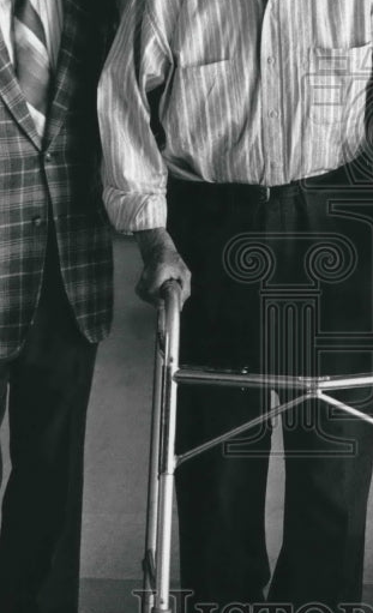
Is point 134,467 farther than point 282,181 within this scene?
Yes

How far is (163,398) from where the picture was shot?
2.49 metres

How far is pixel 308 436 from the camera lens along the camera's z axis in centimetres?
270

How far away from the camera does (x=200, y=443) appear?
2751mm

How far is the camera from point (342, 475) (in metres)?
2.72

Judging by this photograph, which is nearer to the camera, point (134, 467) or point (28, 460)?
point (28, 460)

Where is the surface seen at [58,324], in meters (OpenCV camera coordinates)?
(-0.21, 0.03, 2.72)

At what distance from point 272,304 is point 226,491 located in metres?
0.34

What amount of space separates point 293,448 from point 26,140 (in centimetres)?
66

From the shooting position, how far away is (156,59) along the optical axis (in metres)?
2.57

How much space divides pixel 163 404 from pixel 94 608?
3.37ft

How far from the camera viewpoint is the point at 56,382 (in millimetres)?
2728

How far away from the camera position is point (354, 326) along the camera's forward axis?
270 centimetres

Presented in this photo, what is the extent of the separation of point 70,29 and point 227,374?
63 cm

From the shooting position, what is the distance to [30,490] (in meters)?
2.78

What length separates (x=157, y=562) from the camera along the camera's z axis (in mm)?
2463

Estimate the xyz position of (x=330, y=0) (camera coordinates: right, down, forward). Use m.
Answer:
(0.22, -0.47, 2.57)

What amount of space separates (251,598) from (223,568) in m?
0.08

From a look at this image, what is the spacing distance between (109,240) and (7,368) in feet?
0.91

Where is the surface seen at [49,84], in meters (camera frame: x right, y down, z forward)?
(-0.22, -0.36, 2.67)

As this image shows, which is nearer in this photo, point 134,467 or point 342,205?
point 342,205
